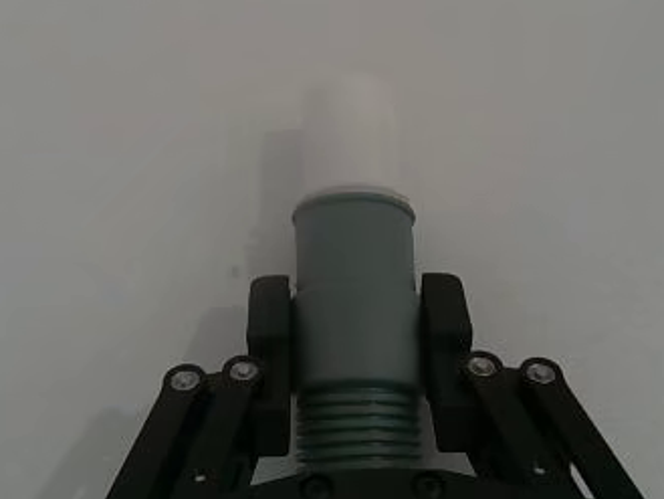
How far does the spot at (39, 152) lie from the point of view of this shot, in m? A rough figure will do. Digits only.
0.19
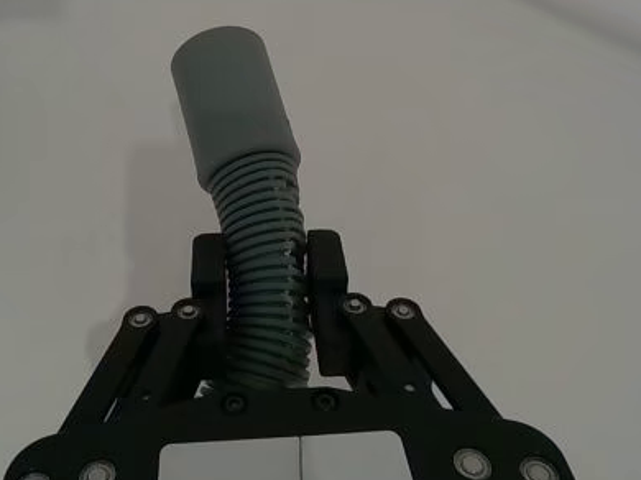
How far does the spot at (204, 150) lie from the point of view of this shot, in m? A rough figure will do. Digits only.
0.17
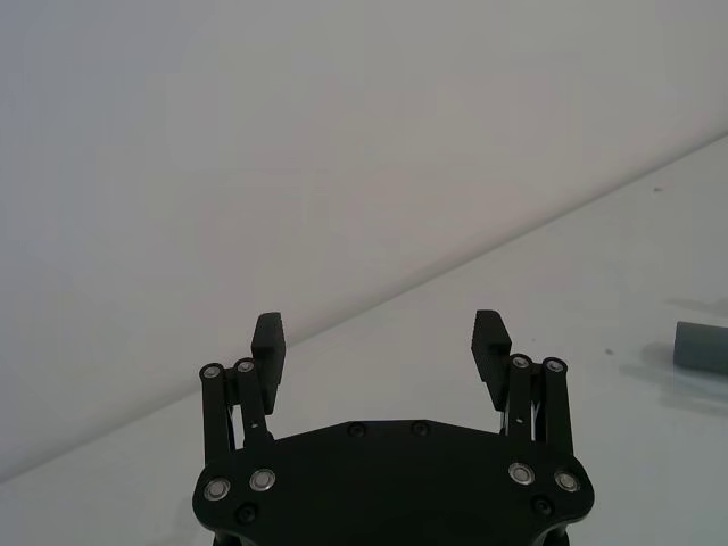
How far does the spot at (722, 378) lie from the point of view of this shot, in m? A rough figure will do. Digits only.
0.28
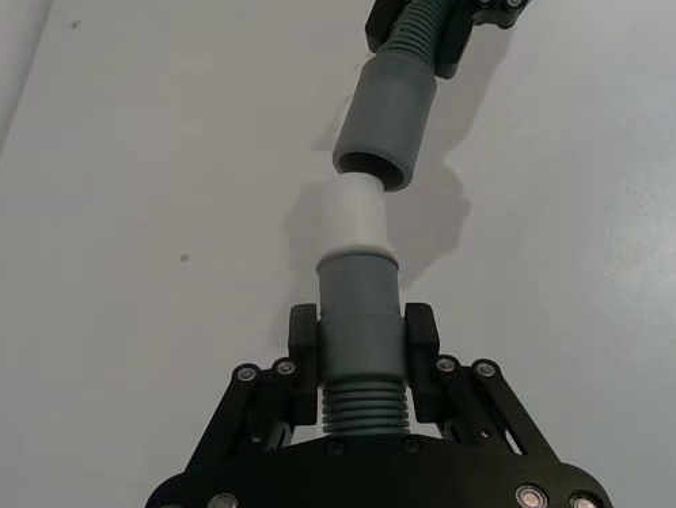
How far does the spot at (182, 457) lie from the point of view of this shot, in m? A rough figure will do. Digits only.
0.23
